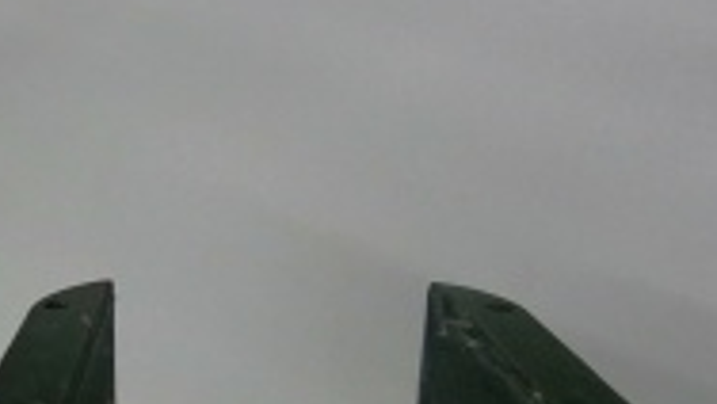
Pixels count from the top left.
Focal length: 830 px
Estimate, in the real 3D scene, the distance from the point at <573, 245> to the point at <528, 394>.
A) 12.4 cm
B) 4.8 cm
C) 3.0 cm
D) 7.7 cm
Answer:
A
Please report the distance between the lens and the point at <573, 245>.
A) 10.9 cm
B) 3.3 cm
C) 6.0 cm
D) 19.9 cm
Answer:
D
Of the point at <51, 272> and the point at <528, 394>, which lies nearer to the camera?
A) the point at <51, 272>
B) the point at <528, 394>
Answer:
B
What is the depth value of the point at <28, 173>?
A) 22.7 cm
B) 11.7 cm
C) 6.1 cm
Answer:
A
I'd like the distance from the camera to the point at <406, 158>.
A) 68.9 cm
B) 38.2 cm
C) 124.2 cm
D) 21.2 cm
Answer:
D
Depth reading at the point at <272, 211>?
A) 37.4 cm
B) 21.2 cm
C) 12.0 cm
D) 6.8 cm
Answer:
B
Checking: how far is the point at <318, 386> from my camera right now?
A) 41.0 cm
B) 86.2 cm
C) 19.5 cm
Answer:
C
Distance between the point at <51, 272> and the point at <318, 386> please
A) 15.6 cm
B) 4.1 cm
C) 8.0 cm
Answer:
C
